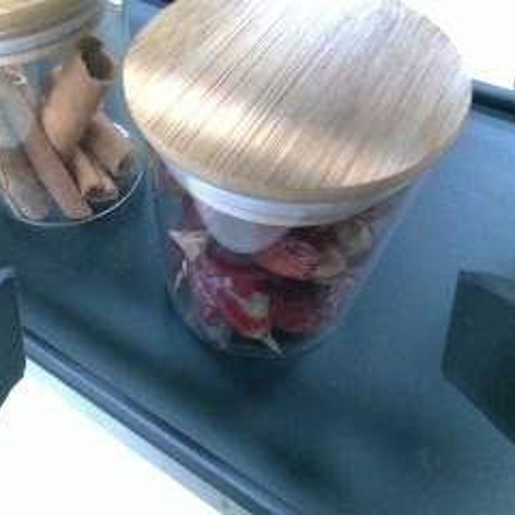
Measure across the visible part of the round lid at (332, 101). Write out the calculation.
True size ~ 6.3 cm
Opposite edges: (129, 101), (468, 101)
Size in pixels = 468 - 129 = 339 px
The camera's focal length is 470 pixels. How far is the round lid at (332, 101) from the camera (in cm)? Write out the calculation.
Depth = focal length * true size / size in pixels = 470 * 6.3 / 339 = 8.7 cm
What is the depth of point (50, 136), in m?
0.151
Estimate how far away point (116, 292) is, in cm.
16.4
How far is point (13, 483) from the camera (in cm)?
14.2
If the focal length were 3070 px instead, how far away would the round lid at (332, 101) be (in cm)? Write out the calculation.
Depth = focal length * true size / size in pixels = 3070 * 6.3 / 339 = 57.1 cm
